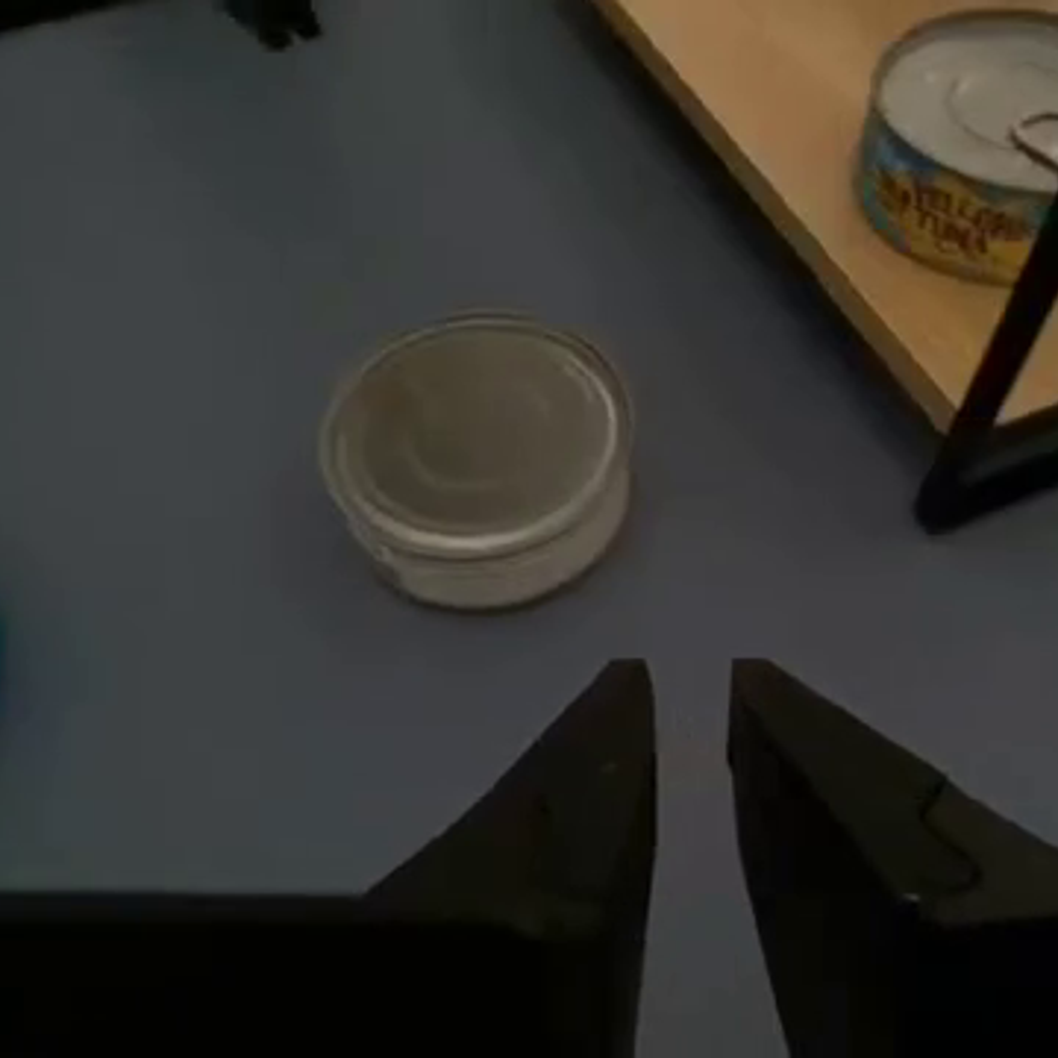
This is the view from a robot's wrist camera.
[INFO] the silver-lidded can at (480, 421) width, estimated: 3.2 inches
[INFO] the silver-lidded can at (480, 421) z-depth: 10.3 inches
